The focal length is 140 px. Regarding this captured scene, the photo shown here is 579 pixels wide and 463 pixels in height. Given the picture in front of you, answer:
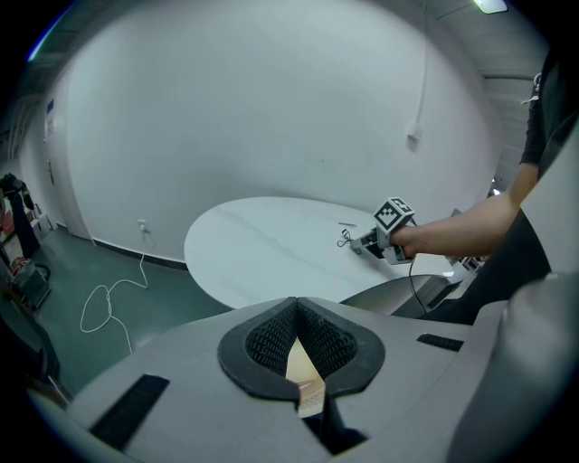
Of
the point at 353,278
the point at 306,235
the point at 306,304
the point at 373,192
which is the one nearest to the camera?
the point at 306,304

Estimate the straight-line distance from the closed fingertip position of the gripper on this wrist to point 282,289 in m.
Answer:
0.16

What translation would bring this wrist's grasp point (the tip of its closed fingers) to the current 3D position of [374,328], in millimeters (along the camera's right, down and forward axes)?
(34, -4, -56)

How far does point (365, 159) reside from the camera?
659 millimetres

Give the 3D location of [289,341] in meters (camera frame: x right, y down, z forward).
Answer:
(-0.002, 0.083, 0.086)

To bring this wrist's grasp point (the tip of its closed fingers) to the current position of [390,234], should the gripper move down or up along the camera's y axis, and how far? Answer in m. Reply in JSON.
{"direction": "up", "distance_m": 0.044}

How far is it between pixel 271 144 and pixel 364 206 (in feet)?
2.15

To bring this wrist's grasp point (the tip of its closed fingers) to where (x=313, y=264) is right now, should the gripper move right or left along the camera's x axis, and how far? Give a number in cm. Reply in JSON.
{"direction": "right", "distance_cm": 4.5}

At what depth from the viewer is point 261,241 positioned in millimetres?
364

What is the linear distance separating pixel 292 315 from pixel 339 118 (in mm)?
811

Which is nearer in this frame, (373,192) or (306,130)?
(306,130)

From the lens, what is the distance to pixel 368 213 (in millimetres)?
783

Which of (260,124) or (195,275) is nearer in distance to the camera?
(195,275)

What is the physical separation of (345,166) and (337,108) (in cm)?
30.9

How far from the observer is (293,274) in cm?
29.2

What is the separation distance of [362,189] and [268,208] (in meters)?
0.58

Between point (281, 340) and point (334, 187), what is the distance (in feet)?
2.54

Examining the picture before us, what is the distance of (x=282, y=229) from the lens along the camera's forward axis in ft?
1.44

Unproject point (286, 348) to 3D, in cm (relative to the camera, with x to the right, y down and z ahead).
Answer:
(-0.4, 8.5, 8.0)

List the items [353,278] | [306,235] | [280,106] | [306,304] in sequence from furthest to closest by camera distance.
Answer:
[280,106] → [306,235] → [353,278] → [306,304]

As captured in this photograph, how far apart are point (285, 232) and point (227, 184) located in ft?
1.63

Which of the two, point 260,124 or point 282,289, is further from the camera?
point 260,124

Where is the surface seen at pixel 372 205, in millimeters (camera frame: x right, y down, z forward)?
(521, -164, 807)

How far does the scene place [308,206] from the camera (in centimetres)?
65.5

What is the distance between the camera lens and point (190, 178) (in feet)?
2.11

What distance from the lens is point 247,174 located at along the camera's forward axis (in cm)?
67.1

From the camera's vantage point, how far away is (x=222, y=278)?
0.24 metres
